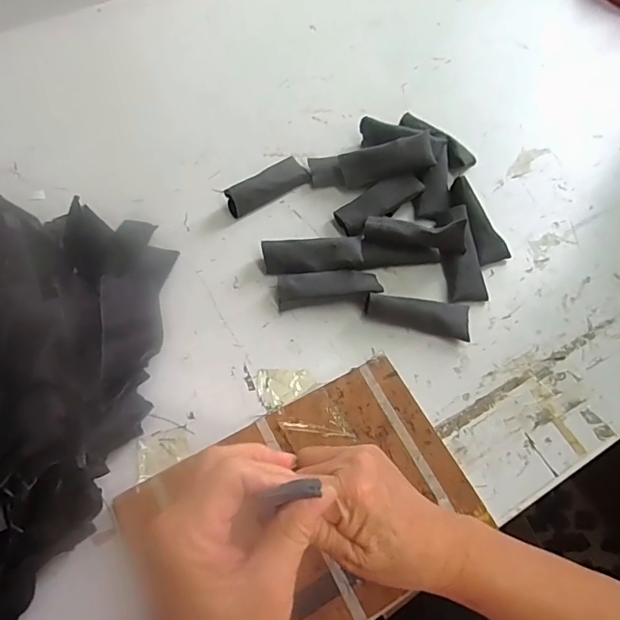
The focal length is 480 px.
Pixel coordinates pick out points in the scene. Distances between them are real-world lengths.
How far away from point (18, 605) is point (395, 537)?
299mm

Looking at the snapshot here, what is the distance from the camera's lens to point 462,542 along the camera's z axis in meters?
0.278

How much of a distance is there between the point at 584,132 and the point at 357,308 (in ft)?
1.344

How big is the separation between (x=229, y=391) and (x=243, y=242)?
0.173 meters

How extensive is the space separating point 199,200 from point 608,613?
0.512 m

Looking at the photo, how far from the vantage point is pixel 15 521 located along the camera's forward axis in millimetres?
354

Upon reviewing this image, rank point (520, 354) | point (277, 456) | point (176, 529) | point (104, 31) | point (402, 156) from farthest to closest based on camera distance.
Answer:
point (104, 31)
point (402, 156)
point (520, 354)
point (277, 456)
point (176, 529)

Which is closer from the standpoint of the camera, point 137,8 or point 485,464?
point 485,464

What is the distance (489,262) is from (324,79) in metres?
0.346

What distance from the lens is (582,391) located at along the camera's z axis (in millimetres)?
469

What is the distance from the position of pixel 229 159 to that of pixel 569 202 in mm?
417

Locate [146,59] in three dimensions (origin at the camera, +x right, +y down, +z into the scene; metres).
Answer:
(-0.237, -0.364, 0.692)

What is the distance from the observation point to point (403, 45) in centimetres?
69.5

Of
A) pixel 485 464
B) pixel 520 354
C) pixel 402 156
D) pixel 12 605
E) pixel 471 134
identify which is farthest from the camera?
pixel 471 134

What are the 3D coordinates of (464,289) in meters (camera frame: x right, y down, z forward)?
(0.163, -0.022, 0.503)

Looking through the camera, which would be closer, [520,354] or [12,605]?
[12,605]

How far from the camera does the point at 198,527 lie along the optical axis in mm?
198

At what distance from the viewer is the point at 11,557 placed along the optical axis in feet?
1.165

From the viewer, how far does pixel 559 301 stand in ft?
1.675

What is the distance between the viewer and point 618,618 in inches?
10.35

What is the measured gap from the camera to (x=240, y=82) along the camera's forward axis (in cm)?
66.3

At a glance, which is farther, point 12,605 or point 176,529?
point 12,605

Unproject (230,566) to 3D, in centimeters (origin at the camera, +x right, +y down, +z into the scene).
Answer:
(-3.4, 11.0, 20.4)
